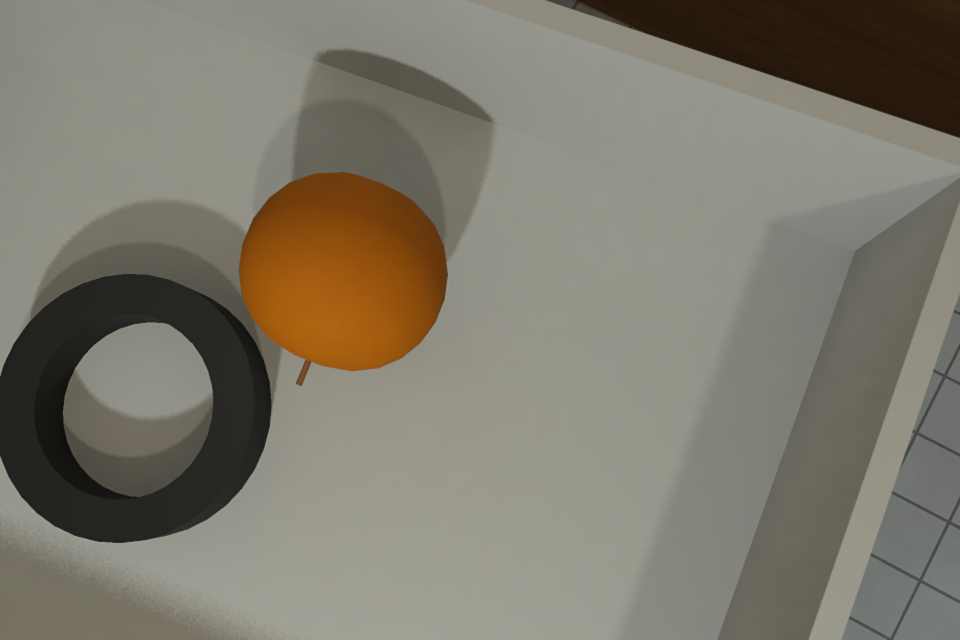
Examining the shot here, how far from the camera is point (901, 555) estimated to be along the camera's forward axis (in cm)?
39.7

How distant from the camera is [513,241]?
0.42 metres

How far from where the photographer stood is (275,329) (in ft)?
1.19

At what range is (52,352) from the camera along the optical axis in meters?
0.41

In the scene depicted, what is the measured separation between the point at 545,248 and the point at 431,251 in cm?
7.2

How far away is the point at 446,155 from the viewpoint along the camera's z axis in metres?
0.43

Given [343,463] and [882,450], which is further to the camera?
[343,463]

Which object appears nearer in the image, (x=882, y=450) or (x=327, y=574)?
(x=882, y=450)

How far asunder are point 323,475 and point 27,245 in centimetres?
17.2

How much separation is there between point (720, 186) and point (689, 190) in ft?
0.07

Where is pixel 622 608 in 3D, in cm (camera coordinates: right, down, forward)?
(5.8, 11.8, 40.0)

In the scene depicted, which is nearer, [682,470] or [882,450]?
[882,450]

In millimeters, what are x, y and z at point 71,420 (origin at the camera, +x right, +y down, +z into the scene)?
(-179, 44, 429)

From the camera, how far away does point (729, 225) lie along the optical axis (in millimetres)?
418

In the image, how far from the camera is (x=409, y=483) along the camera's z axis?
414 mm

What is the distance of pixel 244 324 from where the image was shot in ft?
1.41

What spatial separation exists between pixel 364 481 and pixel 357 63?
0.18m

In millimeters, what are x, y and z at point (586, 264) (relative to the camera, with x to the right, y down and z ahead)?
(46, -24, 421)

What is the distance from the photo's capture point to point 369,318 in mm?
353

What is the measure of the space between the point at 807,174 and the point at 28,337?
318 millimetres

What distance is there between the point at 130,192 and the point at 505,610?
0.25 m
